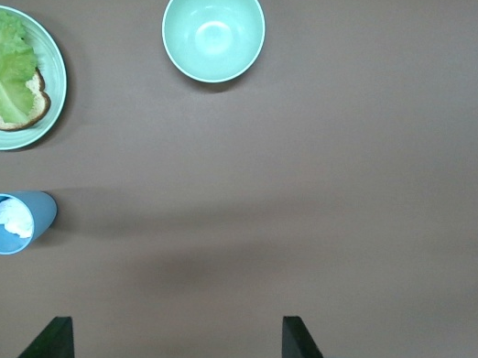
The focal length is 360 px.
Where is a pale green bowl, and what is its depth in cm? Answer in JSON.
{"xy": [213, 27], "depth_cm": 50.5}
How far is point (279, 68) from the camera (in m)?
0.523
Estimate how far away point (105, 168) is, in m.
0.545
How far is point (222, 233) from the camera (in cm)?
56.0
